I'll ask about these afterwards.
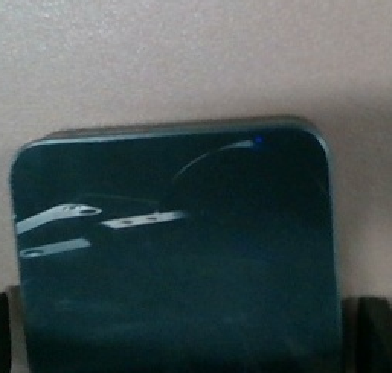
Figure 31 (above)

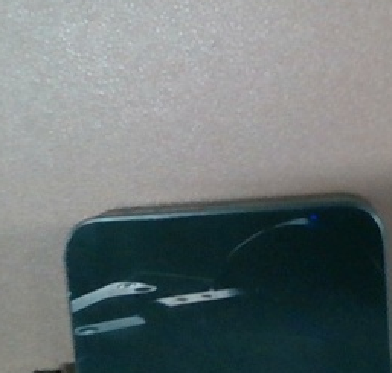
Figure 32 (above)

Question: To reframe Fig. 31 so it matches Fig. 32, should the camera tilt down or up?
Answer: up

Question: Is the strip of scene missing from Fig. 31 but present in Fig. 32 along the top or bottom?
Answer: top

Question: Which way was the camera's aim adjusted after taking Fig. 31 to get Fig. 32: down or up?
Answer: up

